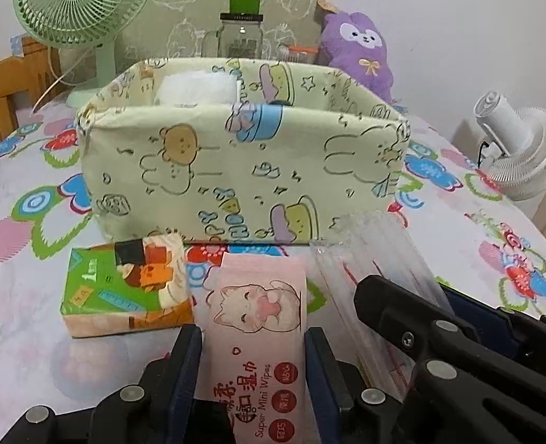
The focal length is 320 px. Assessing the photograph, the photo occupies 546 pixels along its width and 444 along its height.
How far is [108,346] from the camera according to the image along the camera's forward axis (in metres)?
0.147

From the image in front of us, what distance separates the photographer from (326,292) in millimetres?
195

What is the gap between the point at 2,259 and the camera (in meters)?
0.180

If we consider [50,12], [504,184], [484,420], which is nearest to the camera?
[484,420]

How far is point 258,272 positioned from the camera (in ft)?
0.454

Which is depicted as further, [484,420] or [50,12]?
[50,12]

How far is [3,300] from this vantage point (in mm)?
154

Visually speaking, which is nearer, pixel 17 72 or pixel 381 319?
pixel 381 319

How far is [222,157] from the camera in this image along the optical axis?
171mm

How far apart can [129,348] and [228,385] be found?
8.0 centimetres

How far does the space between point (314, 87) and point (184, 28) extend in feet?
1.406

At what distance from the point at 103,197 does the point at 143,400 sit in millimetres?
143

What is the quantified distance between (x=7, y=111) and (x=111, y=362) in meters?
0.716

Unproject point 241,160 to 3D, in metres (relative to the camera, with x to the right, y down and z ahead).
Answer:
(-0.017, -0.034, 0.175)

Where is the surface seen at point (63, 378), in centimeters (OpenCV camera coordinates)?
(-10.8, 7.9, 12.6)

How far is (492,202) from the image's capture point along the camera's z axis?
0.332m

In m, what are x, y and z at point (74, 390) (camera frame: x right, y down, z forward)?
(-0.099, 0.083, 0.123)

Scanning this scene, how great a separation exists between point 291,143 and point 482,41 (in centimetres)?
85.8

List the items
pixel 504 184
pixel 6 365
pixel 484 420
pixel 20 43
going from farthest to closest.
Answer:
1. pixel 504 184
2. pixel 20 43
3. pixel 6 365
4. pixel 484 420

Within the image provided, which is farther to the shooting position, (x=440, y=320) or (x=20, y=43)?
(x=20, y=43)

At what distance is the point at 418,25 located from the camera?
609 millimetres

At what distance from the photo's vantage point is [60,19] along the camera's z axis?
12.26 inches

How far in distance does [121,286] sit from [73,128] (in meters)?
0.336
